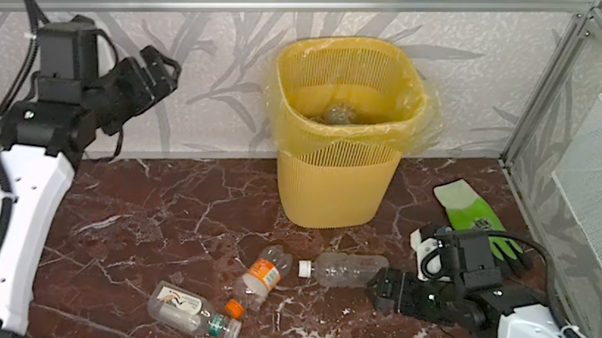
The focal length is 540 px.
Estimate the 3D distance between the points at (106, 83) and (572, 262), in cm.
97.0
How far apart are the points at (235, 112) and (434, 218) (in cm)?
48.4
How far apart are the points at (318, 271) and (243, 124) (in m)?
0.405
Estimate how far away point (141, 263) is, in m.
1.058
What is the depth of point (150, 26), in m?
1.036
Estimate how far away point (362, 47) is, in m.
1.039
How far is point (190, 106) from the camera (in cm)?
118.7
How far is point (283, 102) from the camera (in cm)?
90.8
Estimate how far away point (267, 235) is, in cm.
110.3
